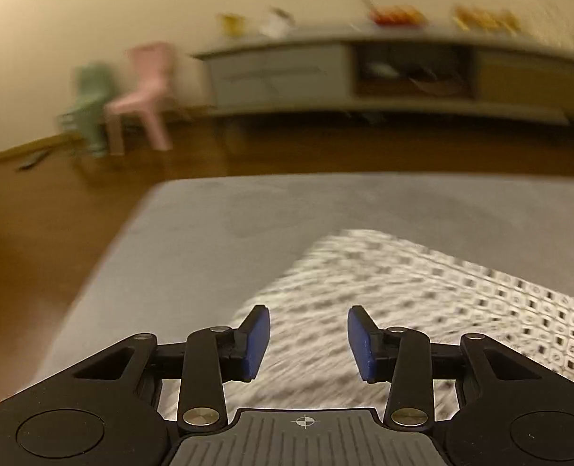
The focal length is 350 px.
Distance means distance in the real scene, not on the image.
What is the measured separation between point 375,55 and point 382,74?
0.102 meters

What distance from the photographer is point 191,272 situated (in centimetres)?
36.2

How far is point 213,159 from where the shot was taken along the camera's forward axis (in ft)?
5.156

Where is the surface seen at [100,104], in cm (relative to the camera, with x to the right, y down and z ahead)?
(-112.2, -76.0, 178.7)

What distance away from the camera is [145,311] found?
1.078 ft

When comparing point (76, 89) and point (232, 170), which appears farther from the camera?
point (76, 89)

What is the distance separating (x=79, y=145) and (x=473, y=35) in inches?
93.09

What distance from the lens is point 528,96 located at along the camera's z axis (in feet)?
3.780

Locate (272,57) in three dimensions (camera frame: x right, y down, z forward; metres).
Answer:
(-0.067, -0.714, 1.318)

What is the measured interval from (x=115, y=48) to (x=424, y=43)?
1.689 metres

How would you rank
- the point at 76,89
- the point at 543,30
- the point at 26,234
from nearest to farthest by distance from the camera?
the point at 543,30, the point at 26,234, the point at 76,89

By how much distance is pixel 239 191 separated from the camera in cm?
45.5

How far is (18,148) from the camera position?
2328 mm

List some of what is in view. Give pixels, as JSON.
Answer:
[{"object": "patterned garment", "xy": [420, 296]}]

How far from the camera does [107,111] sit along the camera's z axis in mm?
1674

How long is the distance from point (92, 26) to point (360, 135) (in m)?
1.711

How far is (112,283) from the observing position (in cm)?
36.4

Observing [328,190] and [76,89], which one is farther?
[76,89]
